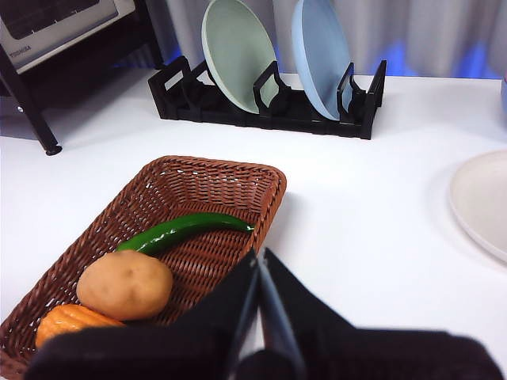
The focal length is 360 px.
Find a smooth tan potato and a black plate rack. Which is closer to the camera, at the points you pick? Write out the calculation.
Smooth tan potato: at (127, 285), depth ≈ 32.3 cm
Black plate rack: at (192, 100), depth ≈ 68.8 cm
Compare the depths: 32.3 < 68.8
Answer: smooth tan potato
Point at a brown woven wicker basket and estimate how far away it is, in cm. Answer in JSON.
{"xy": [175, 186], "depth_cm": 48.4}
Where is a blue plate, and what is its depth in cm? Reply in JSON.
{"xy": [319, 43], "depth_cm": 58.9}
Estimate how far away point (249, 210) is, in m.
0.46
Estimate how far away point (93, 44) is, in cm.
72.8
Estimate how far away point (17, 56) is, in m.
0.58
